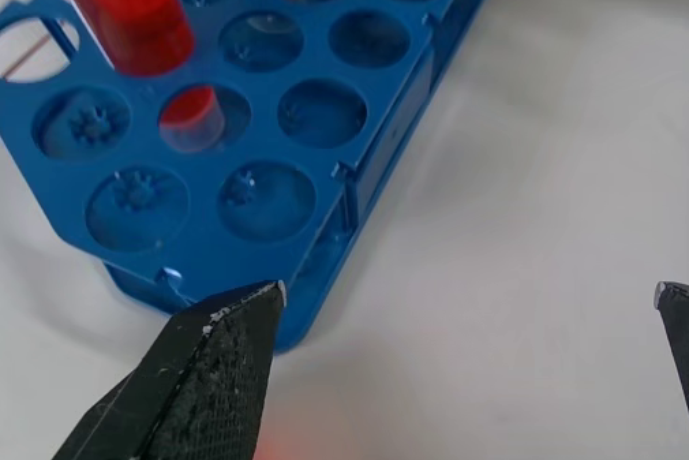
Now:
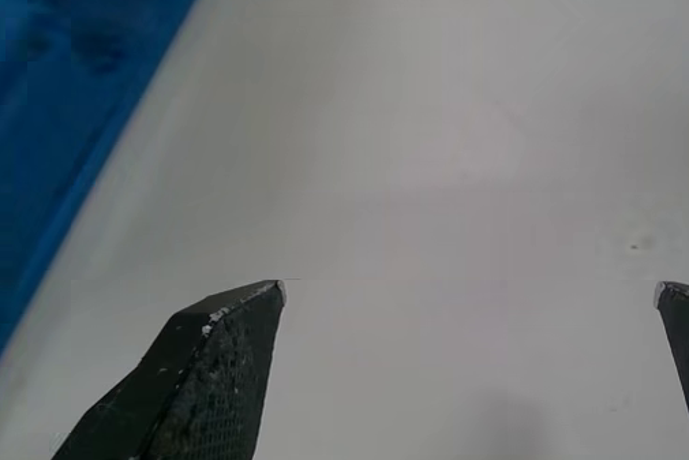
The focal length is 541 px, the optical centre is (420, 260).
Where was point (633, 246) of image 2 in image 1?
out of view
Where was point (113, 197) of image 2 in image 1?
[406, 154]
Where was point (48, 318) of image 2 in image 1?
[365, 228]
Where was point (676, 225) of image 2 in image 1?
out of view
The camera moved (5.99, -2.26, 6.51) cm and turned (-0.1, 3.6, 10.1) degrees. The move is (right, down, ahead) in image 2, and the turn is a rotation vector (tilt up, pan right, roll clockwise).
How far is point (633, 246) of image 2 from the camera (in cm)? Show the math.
In image 1: out of view, so can't triangulate
Estimated depth ≈ 15.1 cm
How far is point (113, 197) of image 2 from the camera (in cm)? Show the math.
In image 1: (406, 154)
Lens distortion: small
Corrected for the turn = (406, 154) rotated by (0.1, -3.6, -10.1) degrees = (353, 160)
Shift in x = 353 - 113 = 240 px
Pixels from centre = 353 - 420 = -67 px
Depth = (focal length * move right - pixels from centre * move ahead) / shift = (541 * 5.99 - (-67) * 6.51) / 240 = (3240.59 - (-436.17)) / 240 = 3676.76 / 240 = 15.3 cm
